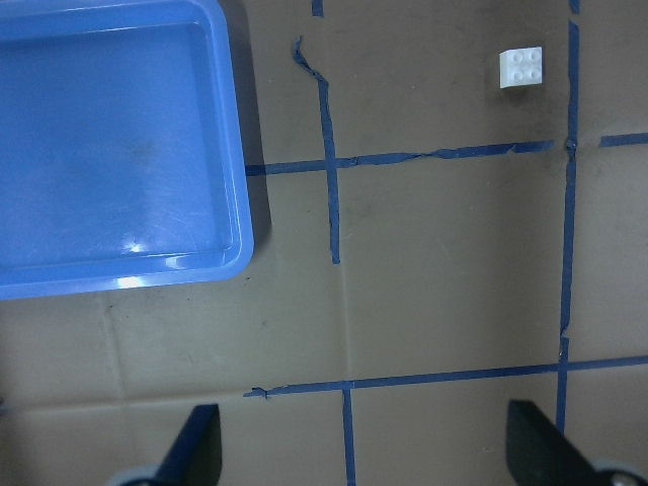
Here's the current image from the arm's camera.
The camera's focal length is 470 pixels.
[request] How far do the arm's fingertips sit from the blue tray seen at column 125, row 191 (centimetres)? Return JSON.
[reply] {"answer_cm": 38.7}
